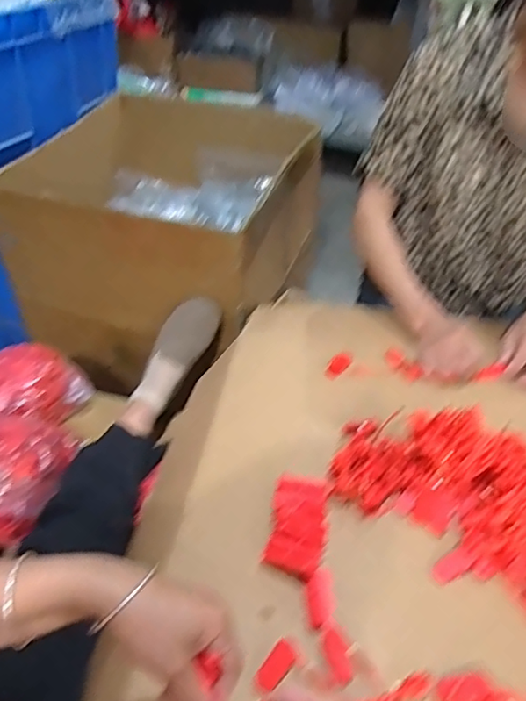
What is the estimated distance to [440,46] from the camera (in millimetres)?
810

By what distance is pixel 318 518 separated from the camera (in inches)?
25.26

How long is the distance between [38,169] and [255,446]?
2.570ft

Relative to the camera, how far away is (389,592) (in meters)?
0.634

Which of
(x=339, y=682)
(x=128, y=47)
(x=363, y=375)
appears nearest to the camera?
(x=339, y=682)

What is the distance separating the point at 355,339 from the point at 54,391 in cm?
51.8

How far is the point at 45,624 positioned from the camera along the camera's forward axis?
39.0 centimetres

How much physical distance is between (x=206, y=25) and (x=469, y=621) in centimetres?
246.1

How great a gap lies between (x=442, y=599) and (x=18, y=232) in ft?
3.195

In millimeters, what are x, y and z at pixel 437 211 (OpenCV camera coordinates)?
(276, -221, 893)

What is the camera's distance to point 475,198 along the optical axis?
87.4 cm

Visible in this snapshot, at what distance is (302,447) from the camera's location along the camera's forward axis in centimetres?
71.3

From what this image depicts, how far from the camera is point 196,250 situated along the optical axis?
0.990 metres

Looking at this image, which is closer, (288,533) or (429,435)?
(288,533)

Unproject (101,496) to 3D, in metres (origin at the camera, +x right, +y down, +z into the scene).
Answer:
(-0.225, 0.203, 0.779)

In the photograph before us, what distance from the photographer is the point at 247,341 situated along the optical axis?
894mm

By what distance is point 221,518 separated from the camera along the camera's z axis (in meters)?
0.663

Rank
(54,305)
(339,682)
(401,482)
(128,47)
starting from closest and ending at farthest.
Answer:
(339,682) → (401,482) → (54,305) → (128,47)

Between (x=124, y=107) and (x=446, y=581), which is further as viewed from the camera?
(x=124, y=107)

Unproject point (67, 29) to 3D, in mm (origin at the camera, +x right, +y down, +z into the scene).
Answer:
(-407, -667, 1159)

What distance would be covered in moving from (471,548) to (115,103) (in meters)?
1.238

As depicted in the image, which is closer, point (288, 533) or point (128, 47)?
point (288, 533)

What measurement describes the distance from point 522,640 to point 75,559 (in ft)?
1.510
